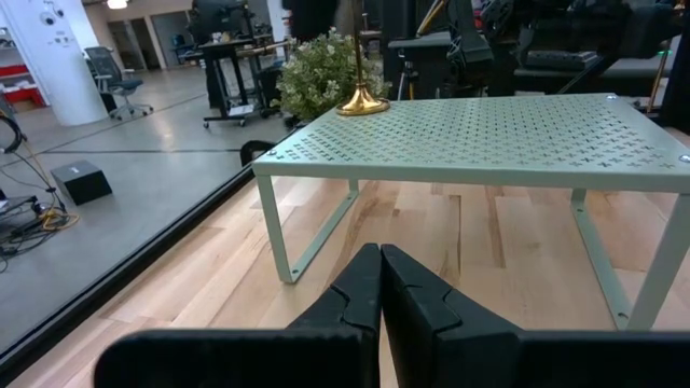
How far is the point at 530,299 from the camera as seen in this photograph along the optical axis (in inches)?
13.16

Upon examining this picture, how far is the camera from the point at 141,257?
463mm

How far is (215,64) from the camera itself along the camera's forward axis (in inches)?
124.83

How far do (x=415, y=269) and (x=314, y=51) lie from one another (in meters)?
0.61

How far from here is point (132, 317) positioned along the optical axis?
382mm

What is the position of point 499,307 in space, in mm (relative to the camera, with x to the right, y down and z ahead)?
(144, 105, 329)

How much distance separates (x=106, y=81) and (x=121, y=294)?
4066 millimetres

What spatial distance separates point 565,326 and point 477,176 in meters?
0.17

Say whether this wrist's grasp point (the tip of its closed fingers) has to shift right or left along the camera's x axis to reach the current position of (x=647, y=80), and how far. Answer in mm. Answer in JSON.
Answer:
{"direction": "right", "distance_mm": 632}

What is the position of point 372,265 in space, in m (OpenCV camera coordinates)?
(0.006, 0.017, 0.087)

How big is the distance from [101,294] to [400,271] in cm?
45.9

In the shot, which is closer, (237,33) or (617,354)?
(617,354)

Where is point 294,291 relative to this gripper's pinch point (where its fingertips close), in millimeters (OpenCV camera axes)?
(-68, 84, 270)

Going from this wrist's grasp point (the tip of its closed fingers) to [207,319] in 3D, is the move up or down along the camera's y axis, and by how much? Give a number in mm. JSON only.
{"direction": "down", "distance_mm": 108}

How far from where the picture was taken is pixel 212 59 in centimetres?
314.9

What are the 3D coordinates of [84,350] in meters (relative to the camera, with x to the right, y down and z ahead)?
(-0.265, 0.155, 0.347)

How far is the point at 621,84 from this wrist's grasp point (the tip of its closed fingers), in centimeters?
92.6

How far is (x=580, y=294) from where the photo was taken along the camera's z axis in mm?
331

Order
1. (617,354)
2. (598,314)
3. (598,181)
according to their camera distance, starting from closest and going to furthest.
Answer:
1. (617,354)
2. (598,181)
3. (598,314)

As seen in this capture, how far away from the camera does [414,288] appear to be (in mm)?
75

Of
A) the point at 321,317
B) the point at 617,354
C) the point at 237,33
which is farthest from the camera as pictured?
the point at 237,33

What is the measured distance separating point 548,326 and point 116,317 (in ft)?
1.45

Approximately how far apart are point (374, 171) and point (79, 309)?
14.73 inches

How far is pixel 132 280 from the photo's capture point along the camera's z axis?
0.44 meters

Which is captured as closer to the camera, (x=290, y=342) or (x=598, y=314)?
(x=290, y=342)

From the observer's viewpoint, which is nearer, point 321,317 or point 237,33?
point 321,317

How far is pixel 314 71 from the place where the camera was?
61.9 cm
